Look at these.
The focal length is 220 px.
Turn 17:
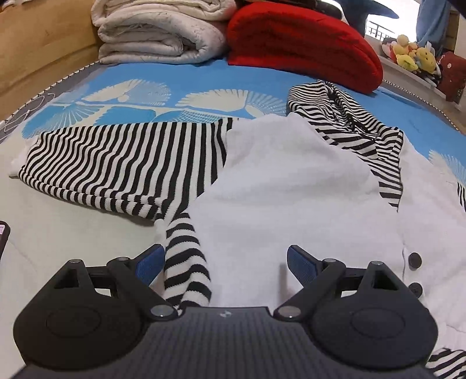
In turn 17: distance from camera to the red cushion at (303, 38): 53.0 cm
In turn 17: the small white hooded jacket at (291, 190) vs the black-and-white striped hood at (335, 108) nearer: the small white hooded jacket
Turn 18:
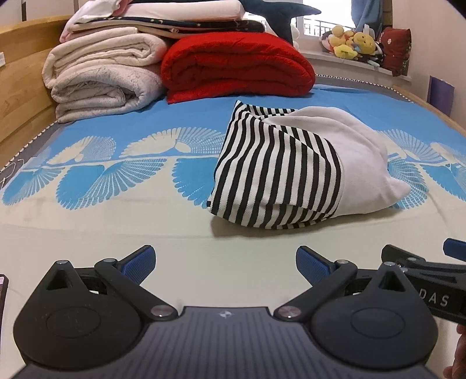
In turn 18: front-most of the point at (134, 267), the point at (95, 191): the point at (134, 267)
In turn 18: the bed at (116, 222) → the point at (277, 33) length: 98.0 cm
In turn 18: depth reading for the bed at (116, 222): 30.9 cm
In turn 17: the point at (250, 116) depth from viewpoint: 38.6 cm
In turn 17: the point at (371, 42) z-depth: 123.8 cm
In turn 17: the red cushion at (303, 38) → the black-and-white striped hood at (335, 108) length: 31.2 cm
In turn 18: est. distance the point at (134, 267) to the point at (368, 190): 29.4 cm
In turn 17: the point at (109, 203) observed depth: 21.4 cm
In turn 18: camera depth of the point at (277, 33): 75.9 cm
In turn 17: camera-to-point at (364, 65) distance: 53.2 cm
